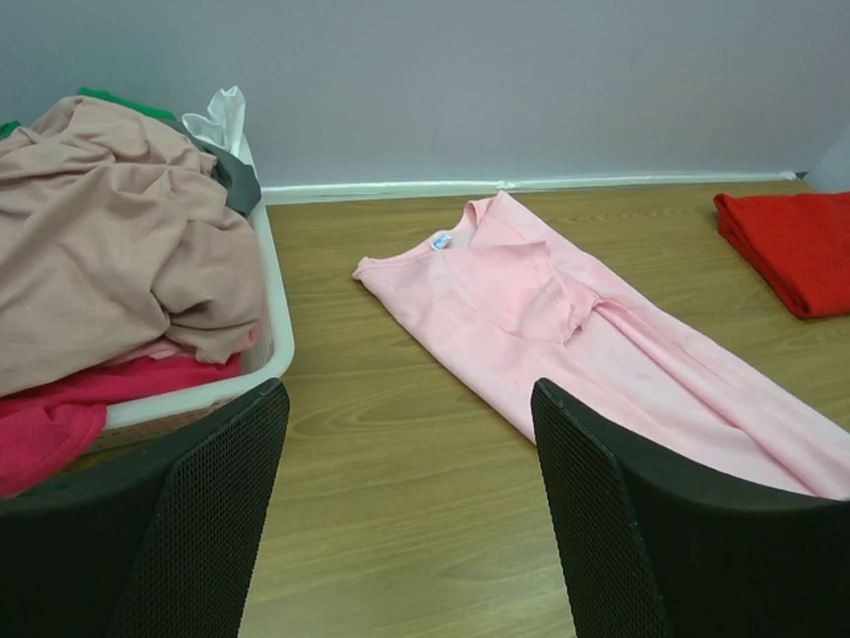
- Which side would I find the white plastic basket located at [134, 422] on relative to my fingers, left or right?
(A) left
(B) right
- (A)
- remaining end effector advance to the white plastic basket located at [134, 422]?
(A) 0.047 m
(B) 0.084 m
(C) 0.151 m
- (B)
